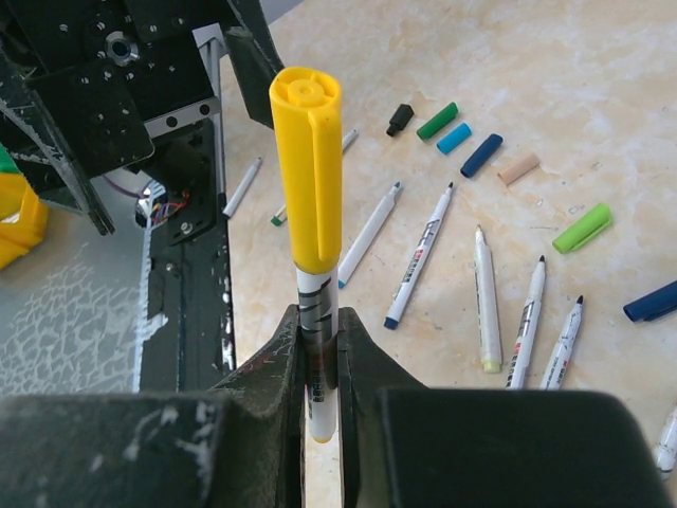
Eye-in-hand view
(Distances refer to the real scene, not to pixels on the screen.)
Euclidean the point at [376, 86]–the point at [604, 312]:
32 centimeters.
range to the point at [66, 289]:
57 centimeters.
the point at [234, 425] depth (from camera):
3 centimeters.
